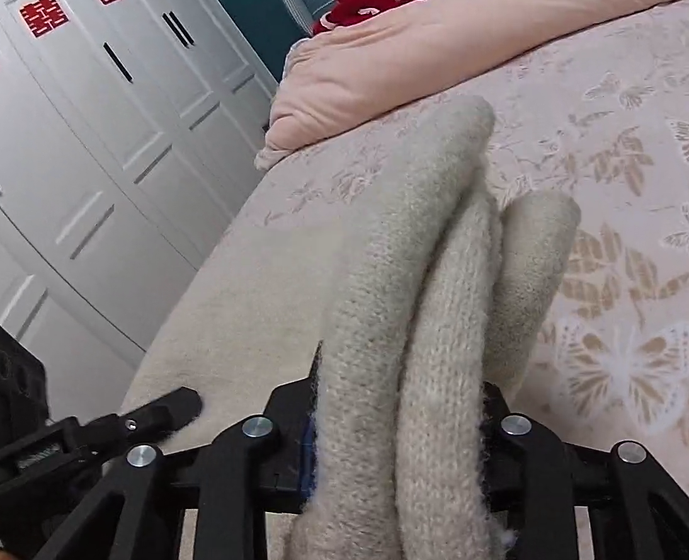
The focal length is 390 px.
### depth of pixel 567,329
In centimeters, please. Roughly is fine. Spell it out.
Twenty-six centimetres

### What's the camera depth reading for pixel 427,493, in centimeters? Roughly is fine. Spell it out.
Seven centimetres

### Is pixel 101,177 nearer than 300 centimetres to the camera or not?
Yes

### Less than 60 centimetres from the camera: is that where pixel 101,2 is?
No

